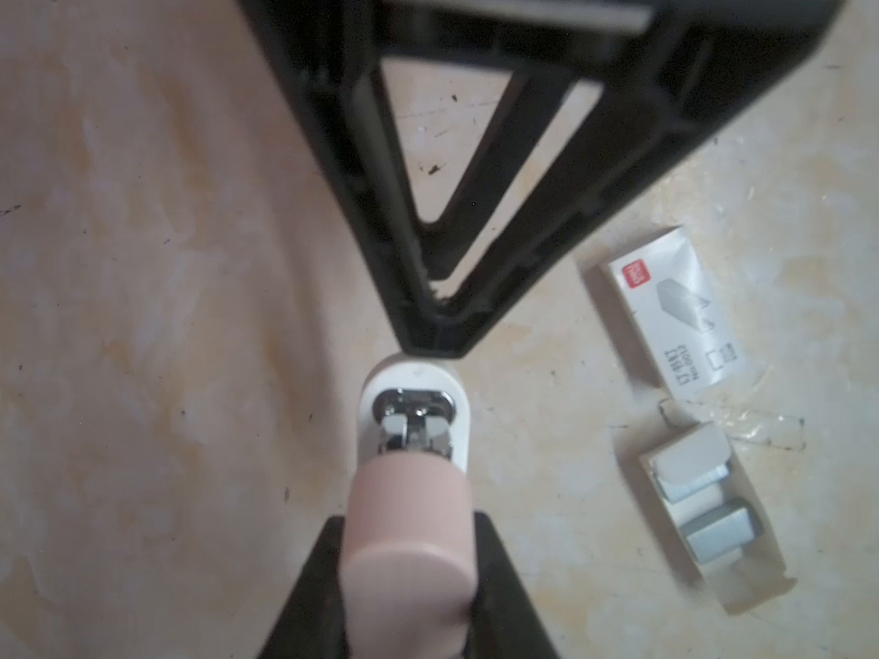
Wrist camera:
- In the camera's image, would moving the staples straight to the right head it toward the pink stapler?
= no
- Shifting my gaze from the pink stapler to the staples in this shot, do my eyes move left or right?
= right
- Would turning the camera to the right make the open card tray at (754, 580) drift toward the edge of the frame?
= no
